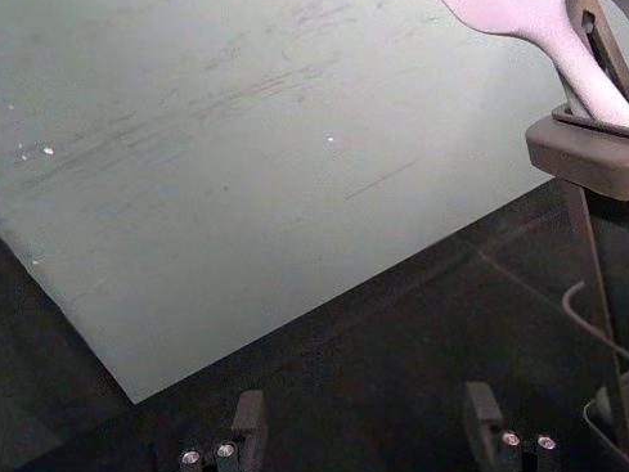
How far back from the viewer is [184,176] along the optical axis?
0.669 meters

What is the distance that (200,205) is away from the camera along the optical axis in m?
0.690

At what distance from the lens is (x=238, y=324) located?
775mm

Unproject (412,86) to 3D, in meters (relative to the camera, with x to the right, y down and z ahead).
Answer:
(0.140, -0.214, 0.708)

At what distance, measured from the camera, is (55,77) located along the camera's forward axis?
0.588 metres

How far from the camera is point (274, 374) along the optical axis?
0.400 metres

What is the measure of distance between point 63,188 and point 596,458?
0.613 meters

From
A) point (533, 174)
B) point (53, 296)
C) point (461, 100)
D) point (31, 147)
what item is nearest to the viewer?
point (31, 147)

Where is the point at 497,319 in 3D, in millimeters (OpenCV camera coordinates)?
(132, 60, 362)

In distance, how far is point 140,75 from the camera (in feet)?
2.000

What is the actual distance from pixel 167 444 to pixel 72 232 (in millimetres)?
368

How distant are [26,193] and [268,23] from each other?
0.360 m

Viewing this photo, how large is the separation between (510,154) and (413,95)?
0.673 ft

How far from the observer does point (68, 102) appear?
0.600 m

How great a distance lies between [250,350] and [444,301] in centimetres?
16.6

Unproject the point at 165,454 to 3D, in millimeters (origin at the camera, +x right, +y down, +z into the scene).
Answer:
(-108, 158, 383)

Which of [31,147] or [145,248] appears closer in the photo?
[31,147]

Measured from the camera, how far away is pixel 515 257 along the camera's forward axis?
399mm

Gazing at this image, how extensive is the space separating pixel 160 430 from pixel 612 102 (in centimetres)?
38.1

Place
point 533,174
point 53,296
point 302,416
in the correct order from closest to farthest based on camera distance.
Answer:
point 302,416 < point 53,296 < point 533,174

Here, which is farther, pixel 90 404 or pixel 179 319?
pixel 179 319

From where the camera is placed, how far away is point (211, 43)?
61.6cm

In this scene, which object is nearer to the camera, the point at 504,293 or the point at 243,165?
the point at 504,293
